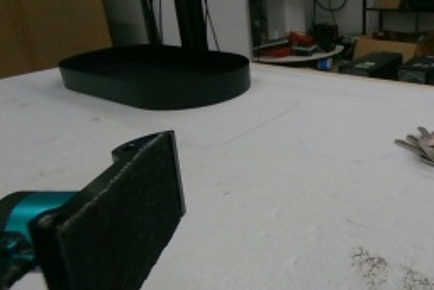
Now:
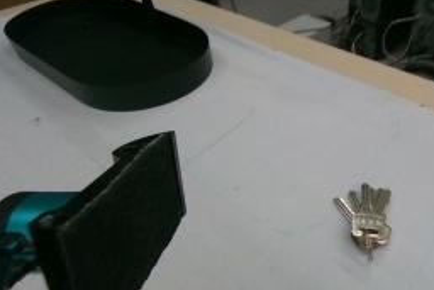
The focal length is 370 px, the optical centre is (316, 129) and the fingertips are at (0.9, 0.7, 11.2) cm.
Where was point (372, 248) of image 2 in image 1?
out of view
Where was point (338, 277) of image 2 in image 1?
[420, 181]
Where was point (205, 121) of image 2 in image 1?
[257, 110]
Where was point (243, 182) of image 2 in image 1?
[306, 138]
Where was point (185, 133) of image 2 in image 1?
[241, 117]
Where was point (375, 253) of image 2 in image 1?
out of view
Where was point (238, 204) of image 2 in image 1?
[306, 150]
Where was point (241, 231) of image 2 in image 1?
[317, 164]
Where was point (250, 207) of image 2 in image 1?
[319, 151]
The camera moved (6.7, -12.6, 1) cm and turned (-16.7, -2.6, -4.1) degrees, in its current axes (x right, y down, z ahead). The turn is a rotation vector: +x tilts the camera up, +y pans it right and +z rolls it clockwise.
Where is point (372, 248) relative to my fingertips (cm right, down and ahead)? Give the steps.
Match in image 1: out of view, so can't triangulate
Estimated depth ~ 24.9 cm
Right of the camera = (x - centre x) * depth / focal length = (372 - 316) * 24.9 / 370 = 3.8 cm
Down from the camera = (y - centre y) * depth / focal length = (248 - 129) * 24.9 / 370 = 8.0 cm
From the fingertips = (right, down, depth) - fingertips = (3.8, 8.0, 24.9) - (0.9, 0.7, 11.2) = (2.9, 7.3, 13.7) cm
Is that point where the fingertips would close? no
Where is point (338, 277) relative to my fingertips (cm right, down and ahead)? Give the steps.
Match in image 1: (420, 181)
Lens distortion: small
With the camera's turn undone = (420, 181) rotated by (16.7, 2.6, 4.1) degrees = (438, 80)
Parallax in y = 80 - 277 = -197 px
Pixels from centre = 80 - 129 = -49 px
Depth = (focal length * move down - pixels from centre * move ahead) / parallax = (370 * (-12.6) - (-49) * 1) / (-197) = (-4662 - (-49)) / (-197) = -4613 / (-197) = 23.4 cm
Right of the camera = (x - centre x) * depth / focal length = (338 - 316) * 23.4 / 370 = 1.4 cm
Down from the camera = (y - centre y) * depth / focal length = (277 - 129) * 23.4 / 370 = 9.4 cm
From the fingertips = (right, down, depth) - fingertips = (1.4, 9.4, 23.4) - (0.9, 0.7, 11.2) = (0.5, 8.7, 12.2) cm
Is that point where the fingertips would close? no
